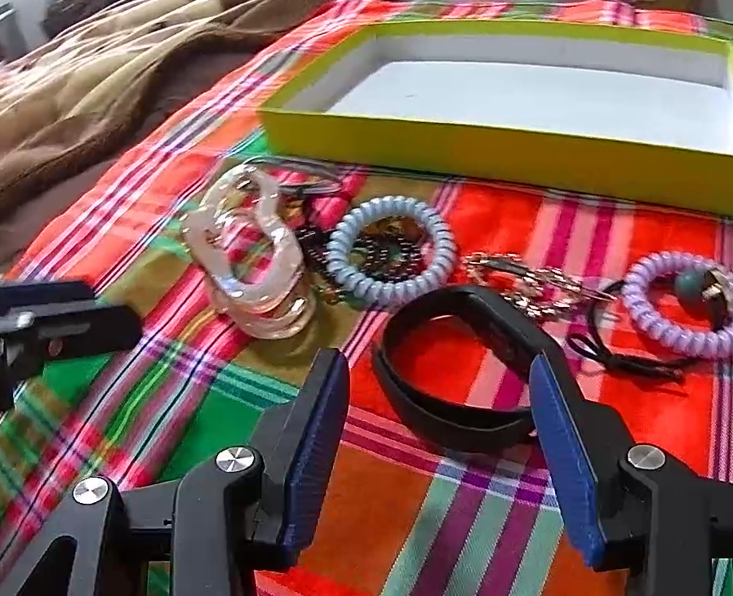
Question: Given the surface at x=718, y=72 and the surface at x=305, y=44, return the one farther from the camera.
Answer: the surface at x=305, y=44

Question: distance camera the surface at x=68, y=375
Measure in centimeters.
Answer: 21.8 centimeters

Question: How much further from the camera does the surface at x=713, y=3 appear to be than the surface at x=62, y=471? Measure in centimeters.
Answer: 48.5 centimeters

